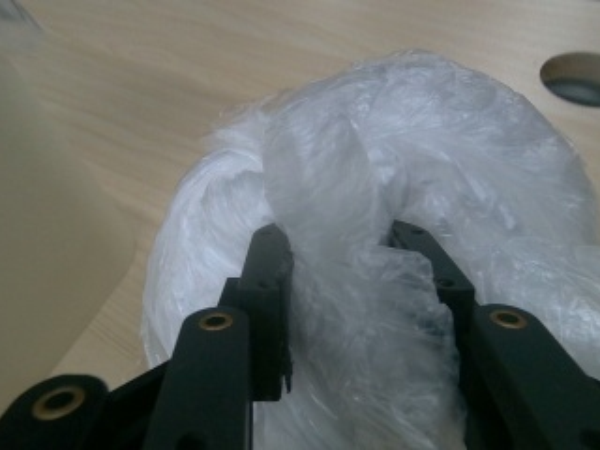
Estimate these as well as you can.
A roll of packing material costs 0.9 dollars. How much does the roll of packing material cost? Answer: 0.9 dollars
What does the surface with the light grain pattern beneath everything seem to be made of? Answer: Wood or wood laminate
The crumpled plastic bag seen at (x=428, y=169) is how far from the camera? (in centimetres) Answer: About 11.8 cm.
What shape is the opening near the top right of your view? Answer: The opening looks round, appearing as an oval from this angle.
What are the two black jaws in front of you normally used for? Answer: Gripping and holding objects
